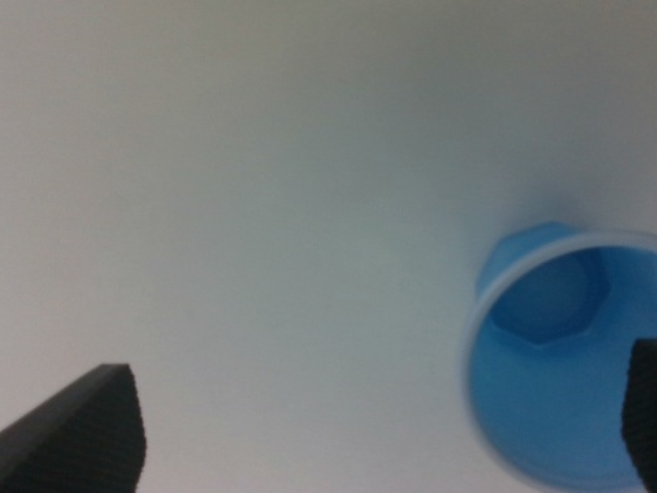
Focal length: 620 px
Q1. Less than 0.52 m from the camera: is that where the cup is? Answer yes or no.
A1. yes

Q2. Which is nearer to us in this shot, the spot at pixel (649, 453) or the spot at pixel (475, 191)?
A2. the spot at pixel (649, 453)

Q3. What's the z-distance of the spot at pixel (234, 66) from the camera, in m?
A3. ~0.218 m

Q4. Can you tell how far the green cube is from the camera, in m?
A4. No green cube in view, so I can't say.

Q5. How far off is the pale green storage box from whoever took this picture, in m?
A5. I don't see the pale green storage box anywhere in the frame.

